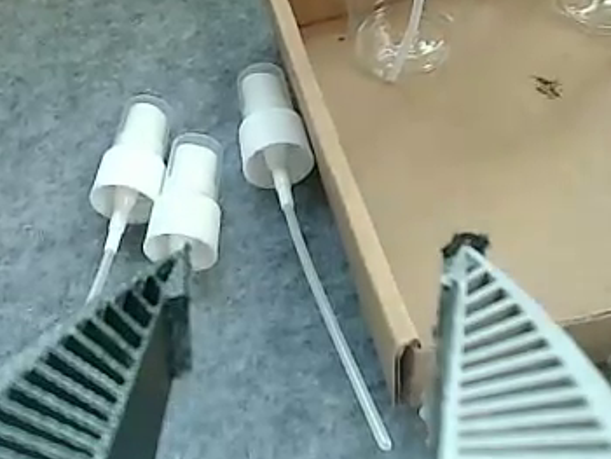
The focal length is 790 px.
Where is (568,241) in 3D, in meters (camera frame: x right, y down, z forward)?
(0.076, 0.003, 0.244)

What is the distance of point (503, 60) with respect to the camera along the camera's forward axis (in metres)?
0.281

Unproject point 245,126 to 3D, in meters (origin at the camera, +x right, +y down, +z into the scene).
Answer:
(-0.020, -0.034, 0.257)

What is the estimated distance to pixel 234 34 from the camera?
30.2 cm

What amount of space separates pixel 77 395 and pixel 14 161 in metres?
0.203

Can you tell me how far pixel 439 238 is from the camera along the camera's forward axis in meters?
0.247

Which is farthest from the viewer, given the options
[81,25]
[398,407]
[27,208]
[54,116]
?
[81,25]

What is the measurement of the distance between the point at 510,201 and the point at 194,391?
0.367 ft

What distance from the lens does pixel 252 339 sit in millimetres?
237

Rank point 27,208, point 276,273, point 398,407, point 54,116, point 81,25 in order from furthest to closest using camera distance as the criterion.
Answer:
1. point 81,25
2. point 54,116
3. point 27,208
4. point 276,273
5. point 398,407

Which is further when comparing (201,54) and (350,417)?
(201,54)

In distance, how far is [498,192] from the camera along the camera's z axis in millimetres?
254

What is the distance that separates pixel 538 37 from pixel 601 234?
80 mm

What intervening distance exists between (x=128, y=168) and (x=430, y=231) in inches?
3.80

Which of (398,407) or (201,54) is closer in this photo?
(398,407)

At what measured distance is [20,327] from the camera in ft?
0.801

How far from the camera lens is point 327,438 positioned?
0.221 metres

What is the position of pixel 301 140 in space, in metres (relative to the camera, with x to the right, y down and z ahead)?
(-0.001, -0.028, 0.248)

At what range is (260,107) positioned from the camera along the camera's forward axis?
25.7 centimetres

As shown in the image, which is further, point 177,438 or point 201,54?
point 201,54

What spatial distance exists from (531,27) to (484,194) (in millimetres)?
74

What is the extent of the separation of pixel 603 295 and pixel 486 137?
62 mm

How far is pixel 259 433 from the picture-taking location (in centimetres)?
22.3
